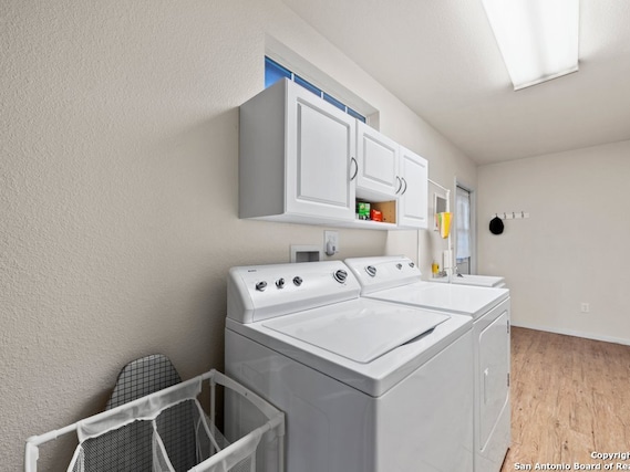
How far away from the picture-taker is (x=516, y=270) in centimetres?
430

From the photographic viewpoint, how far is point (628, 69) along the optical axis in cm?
209

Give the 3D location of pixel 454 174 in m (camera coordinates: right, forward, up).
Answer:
(1.76, 3.68, 0.78)

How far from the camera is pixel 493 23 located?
5.39 feet

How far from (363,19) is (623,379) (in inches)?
144

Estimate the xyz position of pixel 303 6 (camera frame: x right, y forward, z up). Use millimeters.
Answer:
(-62, 1532, 1223)

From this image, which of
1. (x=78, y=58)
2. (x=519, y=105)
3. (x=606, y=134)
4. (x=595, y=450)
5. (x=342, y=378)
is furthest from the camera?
(x=606, y=134)

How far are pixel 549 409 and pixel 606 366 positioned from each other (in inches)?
54.4

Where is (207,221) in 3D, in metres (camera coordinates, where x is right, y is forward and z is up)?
(-0.44, 1.16, 0.06)

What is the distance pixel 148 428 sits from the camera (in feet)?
3.00

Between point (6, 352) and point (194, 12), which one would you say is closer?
point (6, 352)

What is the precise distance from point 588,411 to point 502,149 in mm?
3040

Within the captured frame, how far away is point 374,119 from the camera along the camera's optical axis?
2222 millimetres

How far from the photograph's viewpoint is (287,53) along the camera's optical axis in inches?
61.9

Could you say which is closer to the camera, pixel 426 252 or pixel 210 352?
pixel 210 352

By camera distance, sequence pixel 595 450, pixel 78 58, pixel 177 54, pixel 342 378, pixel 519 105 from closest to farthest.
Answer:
pixel 342 378, pixel 78 58, pixel 177 54, pixel 595 450, pixel 519 105

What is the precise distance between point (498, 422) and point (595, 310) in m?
3.48

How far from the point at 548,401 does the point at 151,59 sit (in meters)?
3.30

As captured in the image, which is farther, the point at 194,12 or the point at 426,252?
the point at 426,252

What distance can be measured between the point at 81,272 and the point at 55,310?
0.12m

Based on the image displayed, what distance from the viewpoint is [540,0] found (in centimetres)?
145

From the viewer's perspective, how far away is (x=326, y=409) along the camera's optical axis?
71 cm

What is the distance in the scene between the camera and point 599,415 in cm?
207
